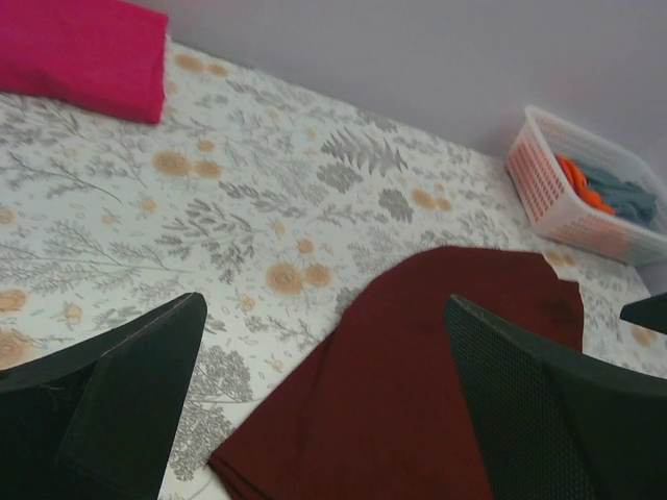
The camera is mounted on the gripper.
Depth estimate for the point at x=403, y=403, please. 40.2cm
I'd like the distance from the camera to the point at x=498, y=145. 82.0cm
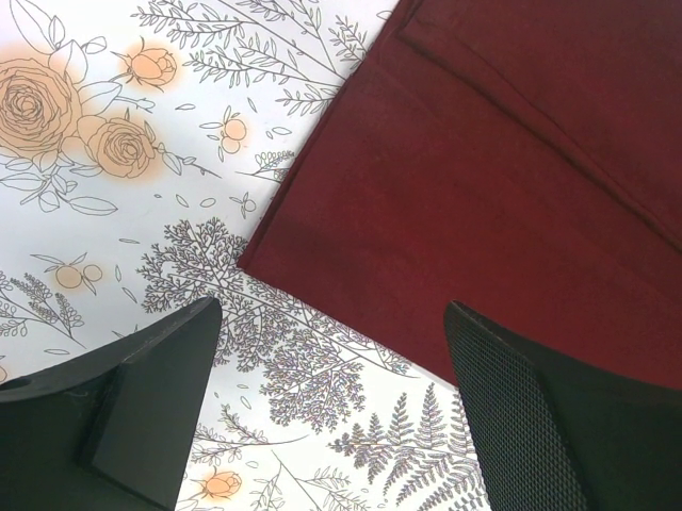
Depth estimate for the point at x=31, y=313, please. 19.8cm
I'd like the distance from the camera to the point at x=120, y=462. 8.4cm
